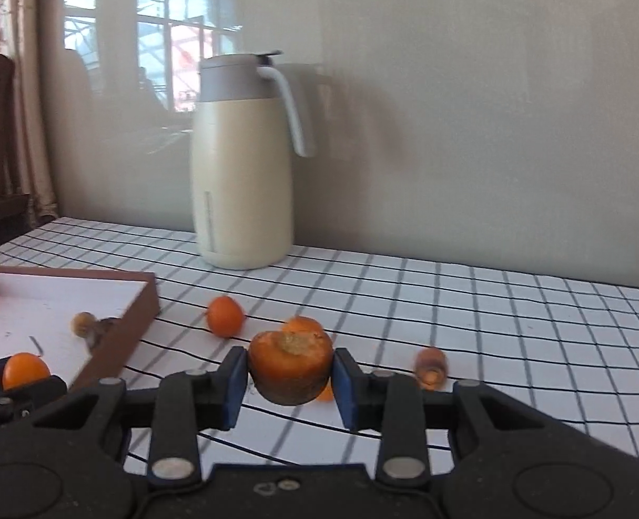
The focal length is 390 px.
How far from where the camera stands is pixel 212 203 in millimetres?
474

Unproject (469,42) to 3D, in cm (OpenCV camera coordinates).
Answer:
(20.6, -28.8, 44.1)

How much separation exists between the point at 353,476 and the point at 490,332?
0.369 m

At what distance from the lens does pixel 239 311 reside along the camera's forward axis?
365mm

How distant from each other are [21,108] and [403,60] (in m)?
0.802

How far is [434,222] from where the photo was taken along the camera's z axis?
0.550 metres

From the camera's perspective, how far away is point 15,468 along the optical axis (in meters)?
0.043

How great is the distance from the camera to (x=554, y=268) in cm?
51.3

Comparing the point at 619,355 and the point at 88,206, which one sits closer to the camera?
the point at 619,355

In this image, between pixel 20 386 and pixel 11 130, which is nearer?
pixel 20 386

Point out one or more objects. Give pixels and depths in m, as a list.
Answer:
- carrot stub (290, 367): 0.131 m
- table (535, 358): 0.334 m

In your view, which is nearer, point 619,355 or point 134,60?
point 619,355

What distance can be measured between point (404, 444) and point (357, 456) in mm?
205

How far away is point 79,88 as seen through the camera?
0.649 meters

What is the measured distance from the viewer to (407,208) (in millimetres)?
554

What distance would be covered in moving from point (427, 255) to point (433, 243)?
0.80 inches

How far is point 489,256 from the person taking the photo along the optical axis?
1.772 ft

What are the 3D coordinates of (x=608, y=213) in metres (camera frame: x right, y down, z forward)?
(0.425, -0.067, 0.457)
